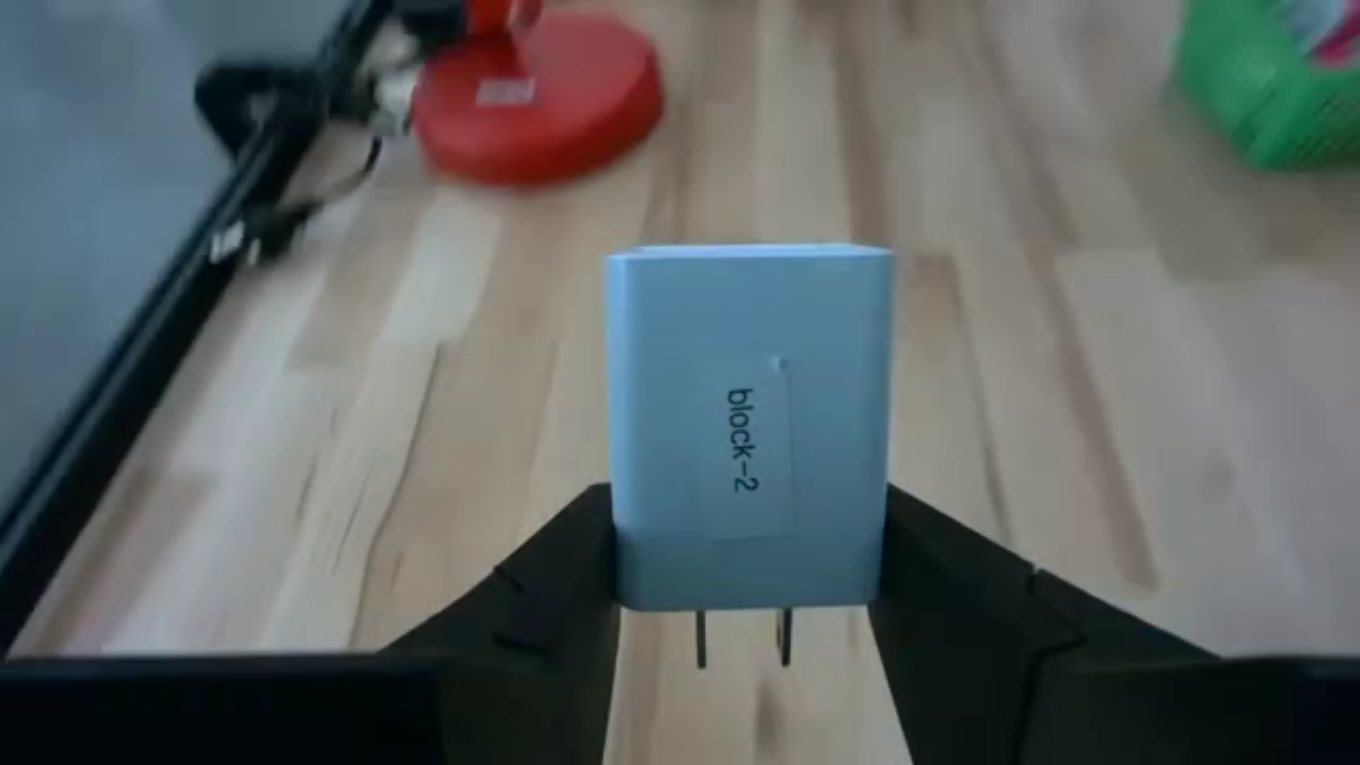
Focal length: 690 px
Is the small light-blue plug-in charger block more than 6 cm in width? Answer yes or no.
no
What depth would a depth sensor at the camera report for the small light-blue plug-in charger block? Tell me briefly.
8.2 cm.
